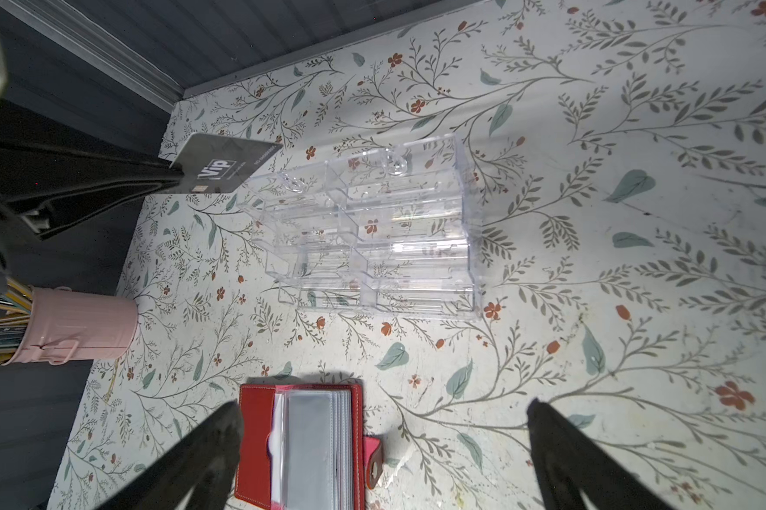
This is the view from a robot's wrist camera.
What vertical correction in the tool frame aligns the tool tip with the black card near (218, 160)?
5.6 cm up
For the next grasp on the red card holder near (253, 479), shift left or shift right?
Left
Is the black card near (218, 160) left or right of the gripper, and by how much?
10.8 cm left
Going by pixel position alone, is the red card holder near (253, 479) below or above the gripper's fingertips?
Below
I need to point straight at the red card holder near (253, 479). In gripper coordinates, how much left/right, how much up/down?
14.0 cm left, 23.4 cm down
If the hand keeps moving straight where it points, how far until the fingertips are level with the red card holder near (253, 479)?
10.5 cm
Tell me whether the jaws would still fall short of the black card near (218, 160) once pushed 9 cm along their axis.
Yes
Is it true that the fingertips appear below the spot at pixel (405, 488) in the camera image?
No
